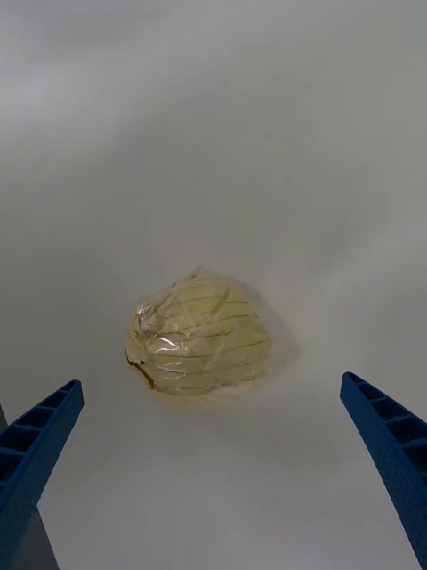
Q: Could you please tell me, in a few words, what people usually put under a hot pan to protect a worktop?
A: A trivet or heatproof mat
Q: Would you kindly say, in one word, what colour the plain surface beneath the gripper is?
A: White
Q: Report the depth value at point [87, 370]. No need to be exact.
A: 8 in
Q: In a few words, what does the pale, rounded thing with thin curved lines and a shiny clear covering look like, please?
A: An onion in plastic wrap
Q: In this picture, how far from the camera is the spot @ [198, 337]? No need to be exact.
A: 6 in
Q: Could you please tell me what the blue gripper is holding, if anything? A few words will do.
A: Nothing
